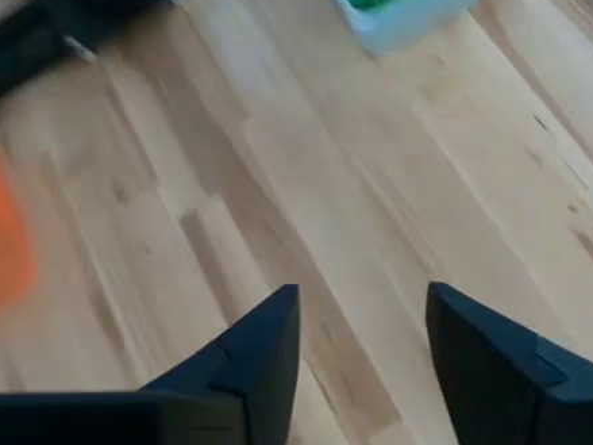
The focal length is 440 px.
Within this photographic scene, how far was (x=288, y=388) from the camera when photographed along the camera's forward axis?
9.0 centimetres

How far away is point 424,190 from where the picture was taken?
1.142ft

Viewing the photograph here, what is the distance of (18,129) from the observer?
18.24 inches

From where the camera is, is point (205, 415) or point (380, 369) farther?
point (380, 369)

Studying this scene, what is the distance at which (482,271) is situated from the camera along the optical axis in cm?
32.3

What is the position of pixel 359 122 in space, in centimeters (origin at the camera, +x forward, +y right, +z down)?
(37.4, 5.5, -8.6)

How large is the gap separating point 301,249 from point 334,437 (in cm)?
14.5

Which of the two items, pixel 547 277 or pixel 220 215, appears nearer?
pixel 547 277

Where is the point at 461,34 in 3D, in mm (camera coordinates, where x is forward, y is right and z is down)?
(369, 143, -162)

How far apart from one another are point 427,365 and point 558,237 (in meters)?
0.138

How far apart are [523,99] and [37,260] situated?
453mm

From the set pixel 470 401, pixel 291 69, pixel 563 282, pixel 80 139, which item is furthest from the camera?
pixel 80 139

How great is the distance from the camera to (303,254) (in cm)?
36.1

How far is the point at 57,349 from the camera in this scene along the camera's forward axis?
15.62 inches

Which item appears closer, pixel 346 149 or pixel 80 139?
pixel 346 149

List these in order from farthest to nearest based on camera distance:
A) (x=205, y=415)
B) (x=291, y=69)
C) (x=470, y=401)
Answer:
(x=291, y=69) → (x=470, y=401) → (x=205, y=415)

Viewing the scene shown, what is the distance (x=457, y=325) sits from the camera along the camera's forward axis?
0.270 ft

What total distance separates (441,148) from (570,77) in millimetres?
118

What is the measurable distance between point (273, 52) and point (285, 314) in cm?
36.9

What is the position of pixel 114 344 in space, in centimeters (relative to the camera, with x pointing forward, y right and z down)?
(38.4, -15.5, 10.4)

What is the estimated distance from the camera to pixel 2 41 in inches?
18.45

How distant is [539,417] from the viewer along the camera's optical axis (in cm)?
5.6

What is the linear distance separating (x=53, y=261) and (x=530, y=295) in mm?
410
